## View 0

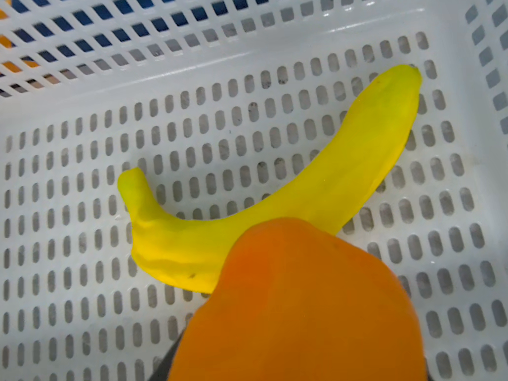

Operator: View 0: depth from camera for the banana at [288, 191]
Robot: about 13.9 centimeters
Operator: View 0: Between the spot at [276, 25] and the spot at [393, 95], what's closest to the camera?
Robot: the spot at [393, 95]
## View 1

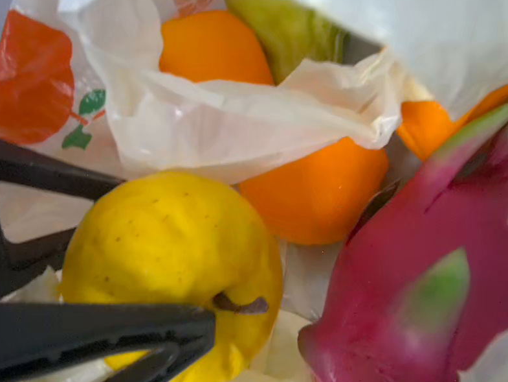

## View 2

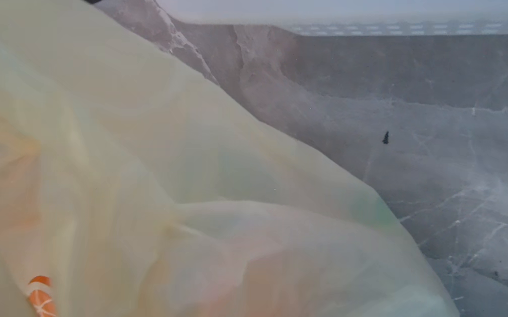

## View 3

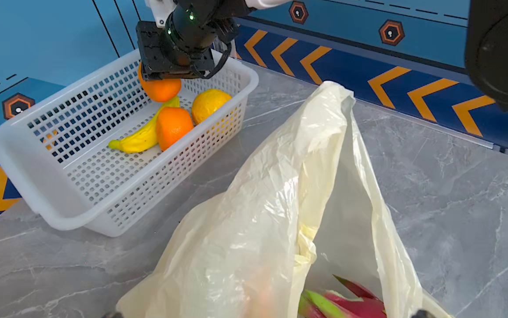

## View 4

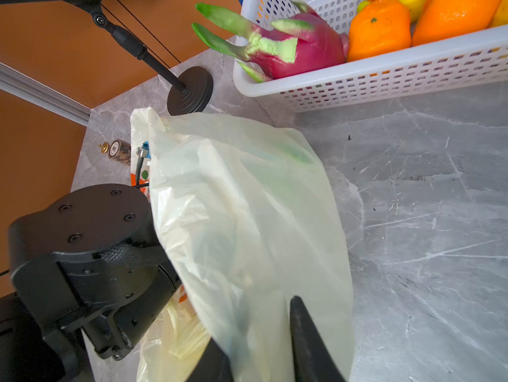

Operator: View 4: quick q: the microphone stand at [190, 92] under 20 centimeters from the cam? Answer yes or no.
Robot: no
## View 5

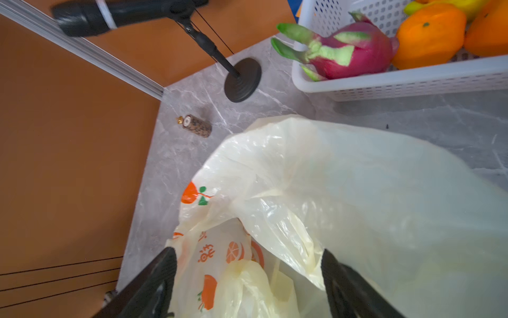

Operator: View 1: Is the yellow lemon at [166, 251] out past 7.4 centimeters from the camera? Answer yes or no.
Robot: yes
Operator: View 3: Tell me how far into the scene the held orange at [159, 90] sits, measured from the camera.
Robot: about 47.8 centimeters
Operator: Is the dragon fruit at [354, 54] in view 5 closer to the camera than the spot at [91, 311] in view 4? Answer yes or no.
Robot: no
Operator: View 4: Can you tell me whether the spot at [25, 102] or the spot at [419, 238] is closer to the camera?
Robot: the spot at [419, 238]
